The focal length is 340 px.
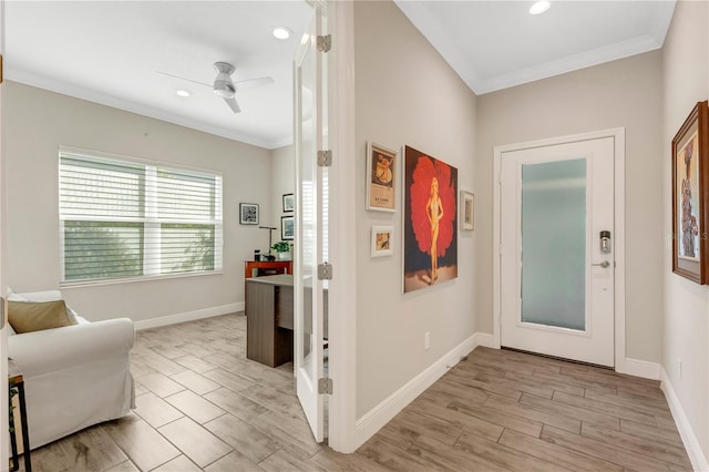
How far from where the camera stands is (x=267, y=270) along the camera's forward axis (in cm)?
549

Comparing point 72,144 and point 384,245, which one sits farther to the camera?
point 72,144

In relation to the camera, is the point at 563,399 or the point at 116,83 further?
the point at 116,83

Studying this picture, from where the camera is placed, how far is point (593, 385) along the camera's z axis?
112 inches

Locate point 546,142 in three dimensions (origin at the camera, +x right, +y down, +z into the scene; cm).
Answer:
(194, -95, 344)

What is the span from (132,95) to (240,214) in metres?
2.21

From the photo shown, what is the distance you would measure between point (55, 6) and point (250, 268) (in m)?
3.68

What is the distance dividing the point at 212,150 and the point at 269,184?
120cm

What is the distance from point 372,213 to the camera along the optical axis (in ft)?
7.15

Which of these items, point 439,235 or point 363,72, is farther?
point 439,235

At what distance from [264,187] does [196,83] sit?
2.55 metres

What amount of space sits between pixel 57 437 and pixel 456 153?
3679mm

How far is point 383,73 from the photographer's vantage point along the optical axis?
228cm

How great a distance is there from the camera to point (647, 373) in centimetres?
298

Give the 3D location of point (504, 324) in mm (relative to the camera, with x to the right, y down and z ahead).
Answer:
(1628, 955, 3688)

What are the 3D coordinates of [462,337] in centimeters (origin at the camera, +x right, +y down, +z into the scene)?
(110, 104, 347)

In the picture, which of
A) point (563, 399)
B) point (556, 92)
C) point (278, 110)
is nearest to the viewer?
point (563, 399)

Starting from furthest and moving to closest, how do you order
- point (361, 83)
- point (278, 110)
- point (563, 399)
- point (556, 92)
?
point (278, 110), point (556, 92), point (563, 399), point (361, 83)

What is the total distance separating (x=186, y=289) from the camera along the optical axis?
494cm

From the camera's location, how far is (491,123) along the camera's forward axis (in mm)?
3785

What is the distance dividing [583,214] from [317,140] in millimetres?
2754

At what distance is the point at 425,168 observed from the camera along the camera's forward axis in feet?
8.90

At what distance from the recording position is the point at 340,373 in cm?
196
